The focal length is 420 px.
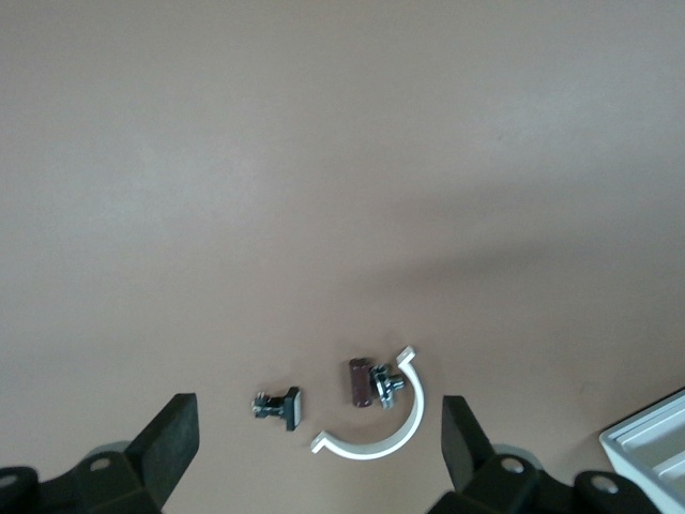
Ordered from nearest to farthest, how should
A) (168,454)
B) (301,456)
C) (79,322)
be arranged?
1. (168,454)
2. (79,322)
3. (301,456)

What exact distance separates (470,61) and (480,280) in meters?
0.284

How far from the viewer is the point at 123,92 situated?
505 millimetres

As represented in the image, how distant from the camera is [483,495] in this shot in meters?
0.091

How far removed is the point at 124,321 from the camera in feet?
1.813

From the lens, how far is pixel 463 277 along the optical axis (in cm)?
56.8

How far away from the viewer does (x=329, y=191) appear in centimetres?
53.9

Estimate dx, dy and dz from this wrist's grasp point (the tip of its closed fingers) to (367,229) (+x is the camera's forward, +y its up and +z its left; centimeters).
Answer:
(38.6, 10.4, -3.9)

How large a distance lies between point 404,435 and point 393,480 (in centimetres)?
8.7

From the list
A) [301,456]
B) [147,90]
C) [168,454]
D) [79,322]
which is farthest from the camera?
[301,456]

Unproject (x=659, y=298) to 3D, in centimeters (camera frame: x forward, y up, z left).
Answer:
(59.0, -5.3, -45.1)

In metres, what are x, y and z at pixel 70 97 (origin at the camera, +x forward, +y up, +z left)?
(0.503, 0.200, 0.337)

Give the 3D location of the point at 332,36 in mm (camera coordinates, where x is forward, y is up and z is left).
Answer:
(508, 277, 17)

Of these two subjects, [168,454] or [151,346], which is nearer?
[168,454]

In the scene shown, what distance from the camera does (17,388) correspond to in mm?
560

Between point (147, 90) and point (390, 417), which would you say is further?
point (390, 417)

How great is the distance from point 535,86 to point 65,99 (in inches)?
23.17

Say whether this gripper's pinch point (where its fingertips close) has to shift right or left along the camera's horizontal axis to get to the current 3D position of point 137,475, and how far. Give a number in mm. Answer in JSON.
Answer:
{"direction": "left", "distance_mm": 43}

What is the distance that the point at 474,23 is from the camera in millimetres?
514

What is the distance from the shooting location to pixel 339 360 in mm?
578

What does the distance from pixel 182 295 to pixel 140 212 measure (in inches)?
4.67

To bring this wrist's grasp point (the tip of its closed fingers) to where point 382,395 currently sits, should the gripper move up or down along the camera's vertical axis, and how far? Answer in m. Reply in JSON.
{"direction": "down", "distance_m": 0.122}

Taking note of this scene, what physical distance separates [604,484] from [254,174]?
49.7 centimetres

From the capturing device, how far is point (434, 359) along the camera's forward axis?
585 mm

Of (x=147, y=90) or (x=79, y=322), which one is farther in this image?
(x=79, y=322)

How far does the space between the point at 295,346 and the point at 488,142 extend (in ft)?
1.227

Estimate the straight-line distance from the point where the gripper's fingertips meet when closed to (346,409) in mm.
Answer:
452
